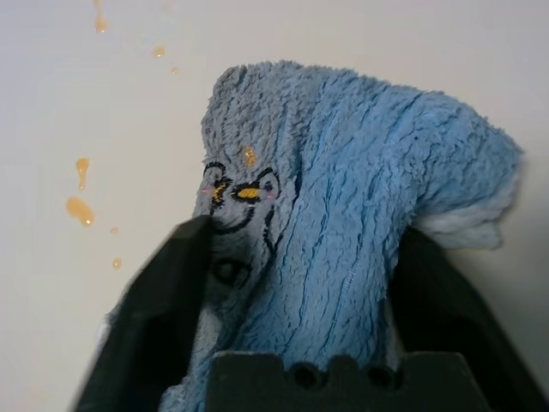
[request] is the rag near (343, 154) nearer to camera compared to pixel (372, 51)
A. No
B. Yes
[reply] B
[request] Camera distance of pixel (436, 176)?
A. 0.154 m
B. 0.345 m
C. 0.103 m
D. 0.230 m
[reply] C
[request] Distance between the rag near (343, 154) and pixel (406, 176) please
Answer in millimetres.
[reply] 20 mm
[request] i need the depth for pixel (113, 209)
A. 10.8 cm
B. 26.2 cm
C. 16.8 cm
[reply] C
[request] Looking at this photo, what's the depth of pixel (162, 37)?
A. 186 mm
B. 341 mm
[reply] A
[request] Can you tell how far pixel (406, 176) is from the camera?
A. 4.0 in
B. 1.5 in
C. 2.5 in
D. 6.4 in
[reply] A
